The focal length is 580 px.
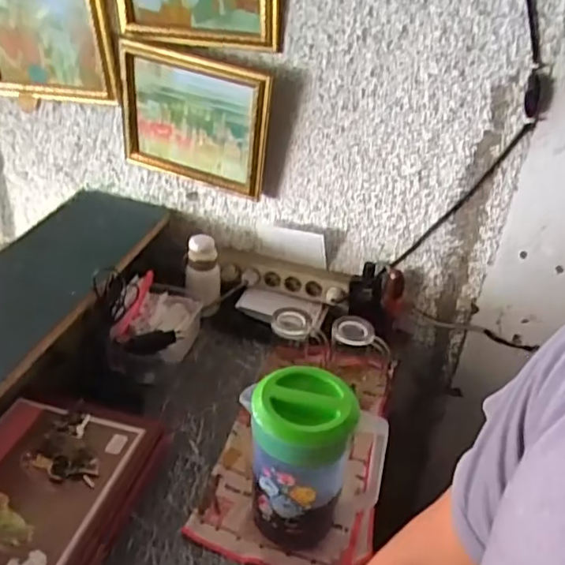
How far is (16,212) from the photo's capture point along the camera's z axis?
1.400 m

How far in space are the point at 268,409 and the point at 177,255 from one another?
2.215 ft

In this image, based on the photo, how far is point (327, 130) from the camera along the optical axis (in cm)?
103.7

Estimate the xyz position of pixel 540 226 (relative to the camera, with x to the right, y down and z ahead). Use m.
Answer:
(0.450, -0.099, 1.005)

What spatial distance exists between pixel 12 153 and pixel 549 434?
132.2 cm

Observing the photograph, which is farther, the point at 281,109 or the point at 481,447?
the point at 281,109

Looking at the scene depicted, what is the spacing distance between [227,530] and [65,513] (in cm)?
21.4

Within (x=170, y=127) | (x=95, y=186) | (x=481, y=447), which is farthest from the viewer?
(x=95, y=186)

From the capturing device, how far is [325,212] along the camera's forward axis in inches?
44.40

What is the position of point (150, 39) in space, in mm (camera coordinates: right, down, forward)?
(-237, -436, 1031)

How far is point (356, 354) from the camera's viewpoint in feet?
3.478

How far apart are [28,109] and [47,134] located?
0.062 m

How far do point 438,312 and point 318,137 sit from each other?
42.4 cm

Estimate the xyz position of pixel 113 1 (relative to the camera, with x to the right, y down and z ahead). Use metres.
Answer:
(-0.308, -0.510, 1.045)

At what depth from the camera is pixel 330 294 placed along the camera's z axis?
3.750 ft

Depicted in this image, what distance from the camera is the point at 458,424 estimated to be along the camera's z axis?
1.286m

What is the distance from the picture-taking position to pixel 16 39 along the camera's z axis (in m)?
1.140

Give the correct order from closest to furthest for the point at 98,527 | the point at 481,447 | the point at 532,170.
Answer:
the point at 481,447 → the point at 98,527 → the point at 532,170

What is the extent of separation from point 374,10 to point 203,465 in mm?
759

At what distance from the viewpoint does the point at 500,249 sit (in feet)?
3.473

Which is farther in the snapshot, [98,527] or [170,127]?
[170,127]

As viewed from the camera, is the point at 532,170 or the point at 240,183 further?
the point at 240,183

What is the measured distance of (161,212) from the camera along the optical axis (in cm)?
127.8
